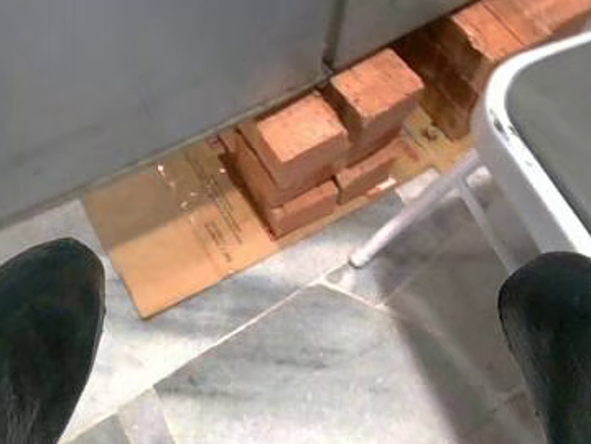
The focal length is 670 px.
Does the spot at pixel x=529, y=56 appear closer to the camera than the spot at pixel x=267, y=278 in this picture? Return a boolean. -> true
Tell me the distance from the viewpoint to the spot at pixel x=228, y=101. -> 730 mm
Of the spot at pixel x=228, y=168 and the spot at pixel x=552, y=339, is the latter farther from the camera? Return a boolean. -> false
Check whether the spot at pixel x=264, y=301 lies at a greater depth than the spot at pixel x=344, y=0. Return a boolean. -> true
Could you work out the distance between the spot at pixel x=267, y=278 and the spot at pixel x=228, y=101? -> 279 mm
